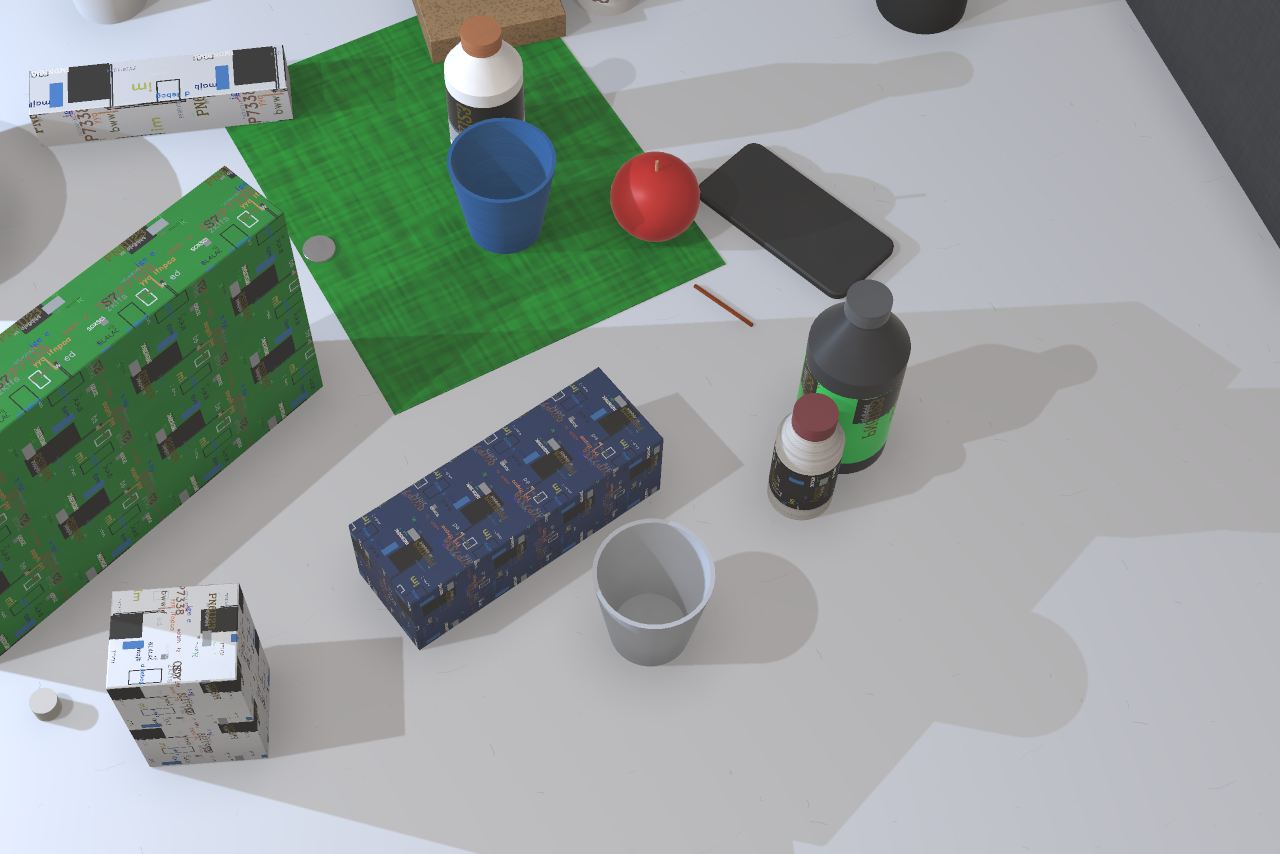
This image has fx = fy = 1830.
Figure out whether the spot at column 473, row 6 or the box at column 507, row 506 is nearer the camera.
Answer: box at column 507, row 506
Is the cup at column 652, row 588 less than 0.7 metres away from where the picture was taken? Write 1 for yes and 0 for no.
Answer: 0
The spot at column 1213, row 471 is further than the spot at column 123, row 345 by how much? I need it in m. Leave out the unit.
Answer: 0.20
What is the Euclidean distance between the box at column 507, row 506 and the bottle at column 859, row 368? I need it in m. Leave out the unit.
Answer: 0.25
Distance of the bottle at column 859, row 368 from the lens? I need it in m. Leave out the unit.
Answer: 1.19
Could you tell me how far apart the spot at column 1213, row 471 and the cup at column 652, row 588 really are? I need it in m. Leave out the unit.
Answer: 0.41
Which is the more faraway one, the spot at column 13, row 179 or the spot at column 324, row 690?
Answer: spot at column 13, row 179
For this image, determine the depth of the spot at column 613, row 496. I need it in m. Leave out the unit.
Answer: 1.24
